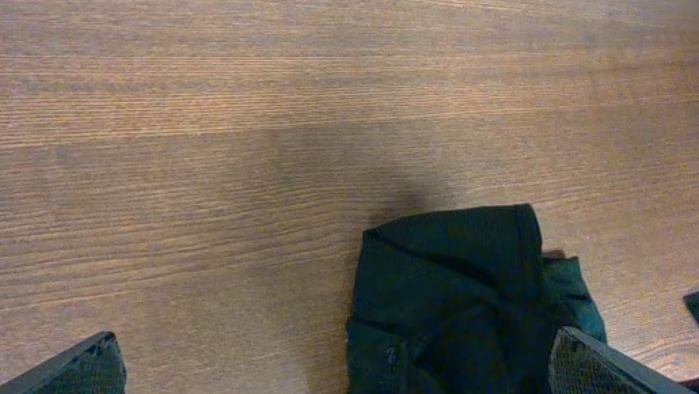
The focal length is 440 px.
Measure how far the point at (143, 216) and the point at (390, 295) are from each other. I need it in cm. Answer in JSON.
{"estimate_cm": 18.2}
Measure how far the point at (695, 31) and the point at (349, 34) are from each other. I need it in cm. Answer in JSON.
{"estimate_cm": 48.9}
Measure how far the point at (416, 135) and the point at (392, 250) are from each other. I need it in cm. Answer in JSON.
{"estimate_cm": 11.7}
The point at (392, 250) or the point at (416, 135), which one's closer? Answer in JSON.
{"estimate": "point at (392, 250)"}
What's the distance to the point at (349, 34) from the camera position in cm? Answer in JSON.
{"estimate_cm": 38.6}
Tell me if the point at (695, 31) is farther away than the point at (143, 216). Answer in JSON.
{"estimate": true}
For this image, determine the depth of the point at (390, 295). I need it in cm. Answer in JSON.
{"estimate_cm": 32.0}
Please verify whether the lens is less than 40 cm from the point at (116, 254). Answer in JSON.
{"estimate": true}
